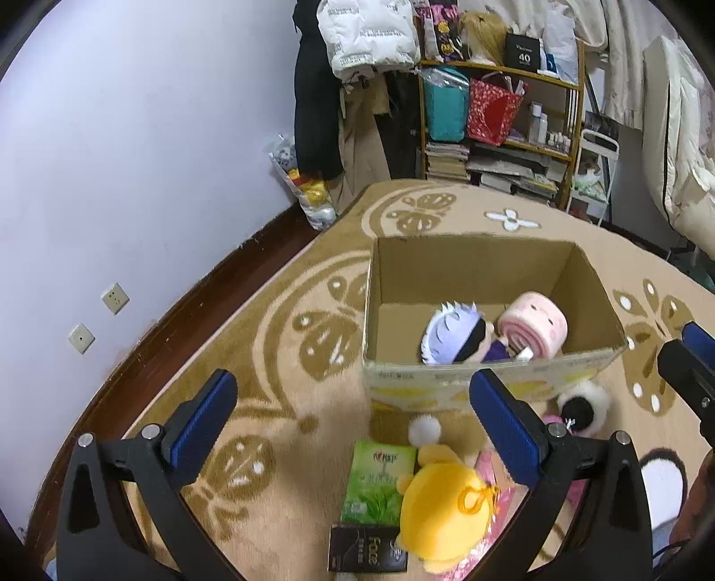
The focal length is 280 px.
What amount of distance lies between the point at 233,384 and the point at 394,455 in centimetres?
16.3

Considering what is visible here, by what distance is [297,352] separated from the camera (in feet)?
1.083

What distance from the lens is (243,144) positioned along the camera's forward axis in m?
0.953

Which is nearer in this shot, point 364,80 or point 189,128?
point 189,128

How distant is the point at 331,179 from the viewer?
1.134 m

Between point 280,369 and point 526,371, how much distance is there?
0.263m

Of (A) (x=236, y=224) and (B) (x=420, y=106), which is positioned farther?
(A) (x=236, y=224)

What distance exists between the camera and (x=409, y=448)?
8.11 inches

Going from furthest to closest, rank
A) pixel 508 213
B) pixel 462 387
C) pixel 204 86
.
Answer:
pixel 204 86, pixel 508 213, pixel 462 387

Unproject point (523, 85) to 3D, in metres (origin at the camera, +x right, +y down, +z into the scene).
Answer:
(0.623, -0.761, 0.653)

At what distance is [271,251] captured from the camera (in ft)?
4.235

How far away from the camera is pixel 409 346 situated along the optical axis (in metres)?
0.307

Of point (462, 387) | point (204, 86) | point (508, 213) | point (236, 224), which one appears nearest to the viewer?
point (462, 387)

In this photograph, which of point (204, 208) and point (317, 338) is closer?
point (317, 338)

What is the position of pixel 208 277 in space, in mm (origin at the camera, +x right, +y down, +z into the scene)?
(-607, -60, 1043)

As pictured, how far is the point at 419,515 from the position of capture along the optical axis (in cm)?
14.8

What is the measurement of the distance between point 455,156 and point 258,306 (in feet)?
3.413

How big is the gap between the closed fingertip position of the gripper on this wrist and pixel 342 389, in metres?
0.171

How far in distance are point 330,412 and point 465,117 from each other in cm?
111.8

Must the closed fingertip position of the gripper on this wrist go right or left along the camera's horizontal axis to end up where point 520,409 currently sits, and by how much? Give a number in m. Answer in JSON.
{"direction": "right", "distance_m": 0.054}

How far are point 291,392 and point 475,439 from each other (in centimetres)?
20.5

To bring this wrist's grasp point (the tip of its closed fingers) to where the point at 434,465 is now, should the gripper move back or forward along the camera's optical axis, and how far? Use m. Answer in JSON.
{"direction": "forward", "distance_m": 0.052}

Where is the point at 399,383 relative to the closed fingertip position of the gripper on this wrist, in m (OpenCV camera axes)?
(0.034, 0.033, 0.066)

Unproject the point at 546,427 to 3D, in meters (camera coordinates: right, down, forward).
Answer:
(0.058, 0.041, 0.061)

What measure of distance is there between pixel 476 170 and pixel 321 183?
2.265 ft

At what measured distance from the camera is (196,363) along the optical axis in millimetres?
330

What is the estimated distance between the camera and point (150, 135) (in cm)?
61.9
